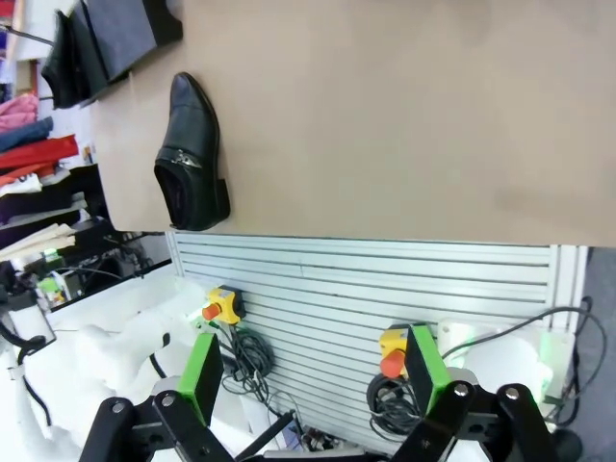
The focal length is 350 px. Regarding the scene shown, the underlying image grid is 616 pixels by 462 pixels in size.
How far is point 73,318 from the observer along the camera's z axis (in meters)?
0.970

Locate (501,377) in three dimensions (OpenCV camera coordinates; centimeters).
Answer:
(30.8, 22.4, 46.6)

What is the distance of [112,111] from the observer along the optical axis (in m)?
0.762

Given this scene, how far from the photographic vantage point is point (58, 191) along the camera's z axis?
1.570m

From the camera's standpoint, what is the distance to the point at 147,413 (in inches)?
3.50

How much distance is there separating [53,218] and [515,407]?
2102mm

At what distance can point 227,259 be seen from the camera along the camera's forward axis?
2.865 ft

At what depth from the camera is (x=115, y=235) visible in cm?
284.0

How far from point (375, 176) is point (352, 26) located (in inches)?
7.38

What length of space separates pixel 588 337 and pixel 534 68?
1.208m

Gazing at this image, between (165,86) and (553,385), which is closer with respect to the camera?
(553,385)

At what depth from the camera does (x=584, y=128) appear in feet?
0.837

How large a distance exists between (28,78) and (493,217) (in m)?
6.832

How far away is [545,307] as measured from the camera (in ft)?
1.469

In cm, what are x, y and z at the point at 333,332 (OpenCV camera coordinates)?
(5.5, 20.6, 73.5)

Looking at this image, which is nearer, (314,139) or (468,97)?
(468,97)

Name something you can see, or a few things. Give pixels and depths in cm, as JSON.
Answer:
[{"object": "stand", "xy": [120, 33], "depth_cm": 52.2}]

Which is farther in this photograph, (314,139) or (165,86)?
(165,86)
